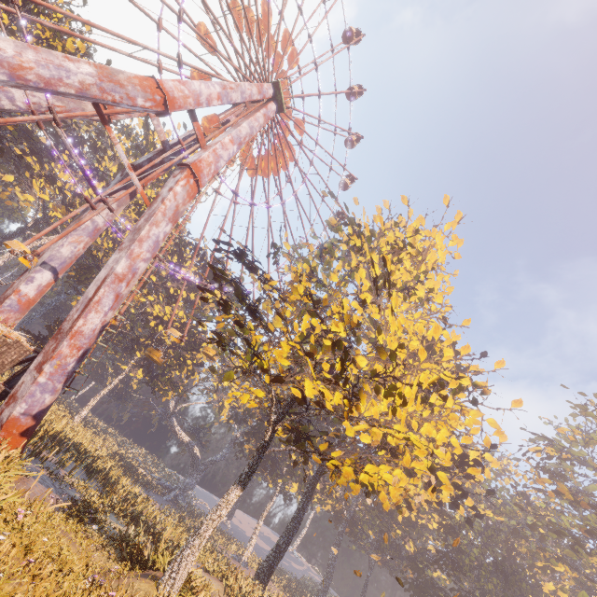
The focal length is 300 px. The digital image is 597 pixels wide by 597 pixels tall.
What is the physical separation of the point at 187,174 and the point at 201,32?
11880 millimetres

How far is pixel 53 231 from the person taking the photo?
1884 inches

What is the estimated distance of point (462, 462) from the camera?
84.7 feet

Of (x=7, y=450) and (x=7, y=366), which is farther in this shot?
(x=7, y=366)

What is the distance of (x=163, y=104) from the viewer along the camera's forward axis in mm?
15461

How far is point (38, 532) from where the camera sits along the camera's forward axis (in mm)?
8758

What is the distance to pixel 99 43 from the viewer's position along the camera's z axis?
53.5 feet

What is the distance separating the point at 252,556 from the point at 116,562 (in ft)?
156

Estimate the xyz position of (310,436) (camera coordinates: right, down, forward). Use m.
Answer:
(0.68, 7.99, 17.33)

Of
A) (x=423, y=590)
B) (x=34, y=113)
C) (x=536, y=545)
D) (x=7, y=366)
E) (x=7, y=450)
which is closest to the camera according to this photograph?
(x=7, y=450)

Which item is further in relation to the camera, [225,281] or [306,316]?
[225,281]

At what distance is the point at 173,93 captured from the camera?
15.8 metres

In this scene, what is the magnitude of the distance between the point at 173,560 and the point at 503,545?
5404 centimetres

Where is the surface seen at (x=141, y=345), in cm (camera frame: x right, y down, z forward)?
(-2101, 630, 3991)

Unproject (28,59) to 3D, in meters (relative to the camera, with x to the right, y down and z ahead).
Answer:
(-9.63, -8.54, 10.65)

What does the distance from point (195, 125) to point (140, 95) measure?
16.1ft

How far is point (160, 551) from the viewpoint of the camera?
43.1ft

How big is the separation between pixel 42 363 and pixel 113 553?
8.40 m

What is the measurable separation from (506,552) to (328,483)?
90.2 feet

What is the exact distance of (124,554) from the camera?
38.8 feet

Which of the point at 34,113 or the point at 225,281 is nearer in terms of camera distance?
the point at 225,281

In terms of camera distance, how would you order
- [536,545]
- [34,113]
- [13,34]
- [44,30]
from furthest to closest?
[536,545] → [44,30] → [13,34] → [34,113]

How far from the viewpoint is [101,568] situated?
31.6 feet
